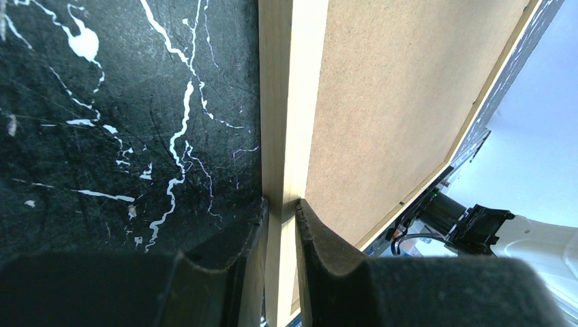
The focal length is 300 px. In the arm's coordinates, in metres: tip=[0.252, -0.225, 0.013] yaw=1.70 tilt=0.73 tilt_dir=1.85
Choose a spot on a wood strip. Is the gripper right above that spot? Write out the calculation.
Wood strip: at (281, 204)
Going straight down, the gripper lands at: (279, 201)
Offset right in the image ≈ -0.004 m
Offset up in the image ≈ 0.006 m
Image right, in the arm's axes = (cos(yaw), sin(yaw)) = (cos(1.70), sin(1.70)) = (-0.129, 0.992)
Image up, in the arm's axes = (-sin(yaw), cos(yaw)) = (-0.992, -0.129)
Move = offset right × image right + offset up × image up = -0.004 × (-0.129, 0.992) + 0.006 × (-0.992, -0.129) = (-0.005, -0.005) m
New position = tip + move = (0.252, -0.225) + (-0.005, -0.005) = (0.247, -0.230) m
Length of the move = √((-0.005)² + (-0.005)²) = 0.007 m
Lined up (within 0.02 m)? 0.007 < 0.02, so yes
